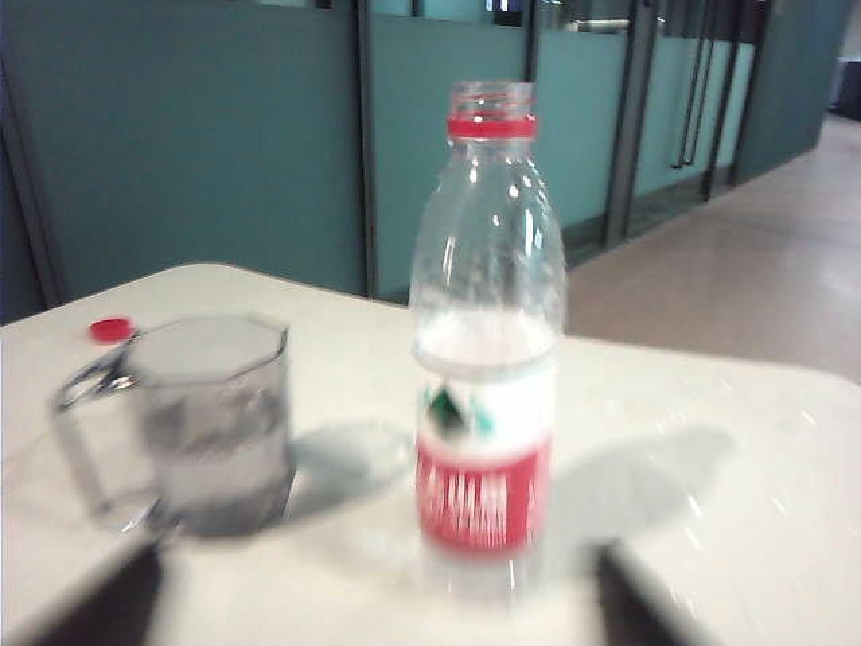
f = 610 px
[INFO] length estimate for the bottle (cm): 18.6
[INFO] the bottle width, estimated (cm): 5.7
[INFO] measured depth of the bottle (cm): 21.6
